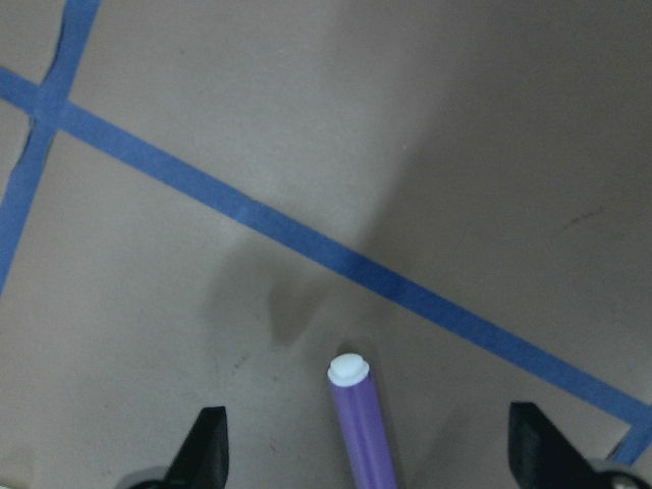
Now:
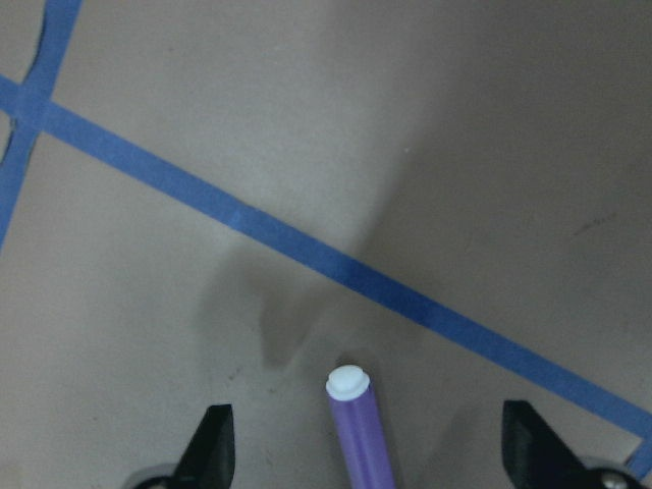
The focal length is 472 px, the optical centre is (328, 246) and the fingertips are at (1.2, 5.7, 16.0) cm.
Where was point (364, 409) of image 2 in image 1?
[364, 395]
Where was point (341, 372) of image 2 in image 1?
[342, 360]
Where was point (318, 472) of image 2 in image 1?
[319, 457]
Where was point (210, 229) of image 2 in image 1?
[218, 223]
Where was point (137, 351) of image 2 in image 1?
[147, 341]
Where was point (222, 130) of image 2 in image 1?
[230, 129]
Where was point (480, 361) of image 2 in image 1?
[475, 349]
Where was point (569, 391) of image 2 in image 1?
[560, 379]
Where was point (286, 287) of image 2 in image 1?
[290, 279]
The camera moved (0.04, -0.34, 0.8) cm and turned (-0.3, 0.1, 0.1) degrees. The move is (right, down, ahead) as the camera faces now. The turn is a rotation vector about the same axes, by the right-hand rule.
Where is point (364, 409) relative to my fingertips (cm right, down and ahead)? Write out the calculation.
In image 1: (364, 395)
Lens distortion: small
Corrected for the turn = (364, 395) rotated by (0.3, -0.1, -0.1) degrees = (363, 392)
Shift in y = 392 - 409 = -17 px
Pixels from centre = 392 - 246 = 146 px
Depth = (focal length * move down - pixels from centre * move ahead) / shift = (472 * (-0.34) - 146 * 0.8) / (-17) = (-160.48 - 116.8) / (-17) = -277.28 / (-17) = 16.3 cm
Right of the camera = (x - centre x) * depth / focal length = (364 - 328) * 16.3 / 472 = 1.2 cm
Down from the camera = (y - centre y) * depth / focal length = (409 - 246) * 16.3 / 472 = 5.6 cm
From the fingertips = (right, down, depth) - fingertips = (1.2, 5.6, 16.3) - (1.2, 5.7, 16.0) = (0.0, -0.1, 0.3) cm
Would closing now pinch that exact spot? yes
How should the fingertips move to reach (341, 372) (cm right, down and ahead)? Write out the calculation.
In image 1: (342, 360)
Lens distortion: small
Corrected for the turn = (342, 360) rotated by (0.3, -0.1, -0.1) degrees = (341, 357)
Shift in y = 357 - 372 = -15 px
Pixels from centre = 357 - 246 = 111 px
Depth = (focal length * move down - pixels from centre * move ahead) / shift = (472 * (-0.34) - 111 * 0.8) / (-15) = (-160.48 - 88.8) / (-15) = -249.28 / (-15) = 16.6 cm
Right of the camera = (x - centre x) * depth / focal length = (341 - 328) * 16.6 / 472 = 0.5 cm
Down from the camera = (y - centre y) * depth / focal length = (372 - 246) * 16.6 / 472 = 4.4 cm
From the fingertips = (right, down, depth) - fingertips = (0.5, 4.4, 16.6) - (1.2, 5.7, 16.0) = (-0.7, -1.3, 0.6) cm
Would closing now pinch that exact spot? maybe
